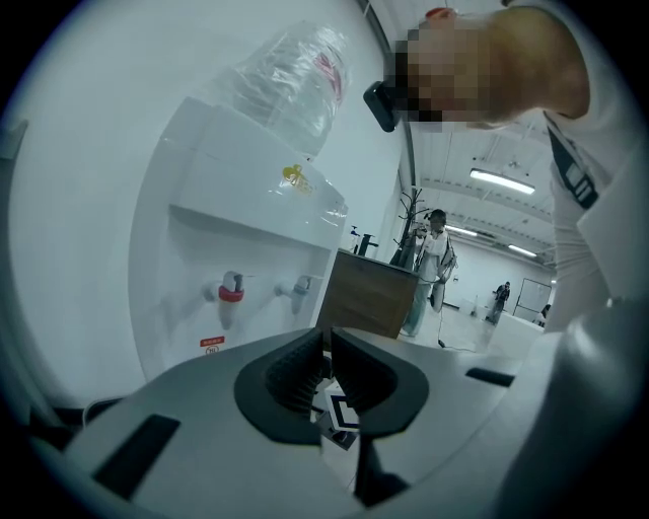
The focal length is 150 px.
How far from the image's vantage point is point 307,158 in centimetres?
27.6

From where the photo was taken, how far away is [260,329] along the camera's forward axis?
0.725ft

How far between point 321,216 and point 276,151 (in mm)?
119

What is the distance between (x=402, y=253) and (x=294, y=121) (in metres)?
1.833

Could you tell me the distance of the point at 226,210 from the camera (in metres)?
0.128

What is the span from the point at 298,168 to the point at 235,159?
8.2cm

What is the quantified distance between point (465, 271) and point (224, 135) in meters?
6.511

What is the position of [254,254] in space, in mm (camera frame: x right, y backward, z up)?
(-89, -182, 4)

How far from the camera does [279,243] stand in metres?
0.207

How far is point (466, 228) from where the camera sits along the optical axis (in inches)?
151.78

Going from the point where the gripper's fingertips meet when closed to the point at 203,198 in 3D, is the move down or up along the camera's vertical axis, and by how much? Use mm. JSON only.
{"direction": "up", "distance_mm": 106}

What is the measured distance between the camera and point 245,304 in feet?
0.630

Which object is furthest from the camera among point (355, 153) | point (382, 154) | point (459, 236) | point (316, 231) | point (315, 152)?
point (459, 236)

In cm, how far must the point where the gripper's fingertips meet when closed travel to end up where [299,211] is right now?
15.4

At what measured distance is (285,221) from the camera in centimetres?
18.7

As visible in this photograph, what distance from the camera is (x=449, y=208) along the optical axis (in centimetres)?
366.0

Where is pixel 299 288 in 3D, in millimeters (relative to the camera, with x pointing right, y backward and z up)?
(-39, -228, -46)

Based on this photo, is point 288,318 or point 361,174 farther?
point 361,174

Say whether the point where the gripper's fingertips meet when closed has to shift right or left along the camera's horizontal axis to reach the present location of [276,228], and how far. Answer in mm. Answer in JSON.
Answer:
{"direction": "left", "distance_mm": 67}

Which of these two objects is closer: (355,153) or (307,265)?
(307,265)

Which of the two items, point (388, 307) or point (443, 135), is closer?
point (388, 307)

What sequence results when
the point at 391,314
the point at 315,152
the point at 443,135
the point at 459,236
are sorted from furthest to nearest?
the point at 459,236 → the point at 443,135 → the point at 391,314 → the point at 315,152

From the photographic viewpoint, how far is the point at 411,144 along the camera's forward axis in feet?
6.672

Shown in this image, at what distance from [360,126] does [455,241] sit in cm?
580.0

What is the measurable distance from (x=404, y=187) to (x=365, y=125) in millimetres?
3023

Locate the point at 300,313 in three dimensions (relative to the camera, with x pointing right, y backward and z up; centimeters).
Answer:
(-4.6, -27.9, -10.6)

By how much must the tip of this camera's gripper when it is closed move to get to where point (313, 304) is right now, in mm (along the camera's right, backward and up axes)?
(-31, -192, -41)
